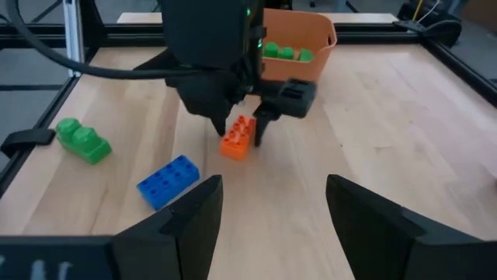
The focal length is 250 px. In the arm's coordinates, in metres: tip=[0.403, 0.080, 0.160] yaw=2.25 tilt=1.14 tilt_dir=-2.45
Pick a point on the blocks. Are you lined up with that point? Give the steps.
Blocks: pixel (238, 138)
Spot straight below the gripper: below the picture
Error right in the picture ≈ -0.029 m
Error up in the picture ≈ 0.168 m
Picture right, in the arm's axes = (cos(yaw), sin(yaw)) = (cos(2.25), sin(2.25)) = (-0.628, 0.778)
Picture up, in the arm's axes = (-sin(yaw), cos(yaw)) = (-0.778, -0.628)
Move = error right × picture right + error up × picture up = -0.029 × (-0.628, 0.778) + 0.168 × (-0.778, -0.628) = (-0.112, -0.128) m
Target = tip + move = (0.403, 0.080) + (-0.112, -0.128) = (0.291, -0.048) m
Length of the move = √((-0.112)² + (-0.128)²) = 0.170 m
Lined up (within 0.02 m)? 0.170 ≥ 0.02, so no
